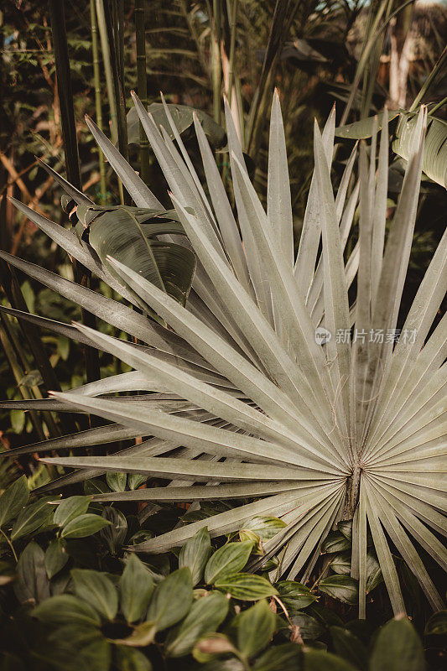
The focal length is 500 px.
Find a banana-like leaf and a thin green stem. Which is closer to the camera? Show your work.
Banana-like leaf: pixel (139, 244), depth ≈ 86.8 cm
Thin green stem: pixel (429, 80), depth ≈ 144.1 cm
Compare the depths: 86.8 < 144.1
Closer to the camera: banana-like leaf
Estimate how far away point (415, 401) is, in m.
0.868
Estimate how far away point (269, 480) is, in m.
0.887
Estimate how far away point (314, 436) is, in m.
0.853
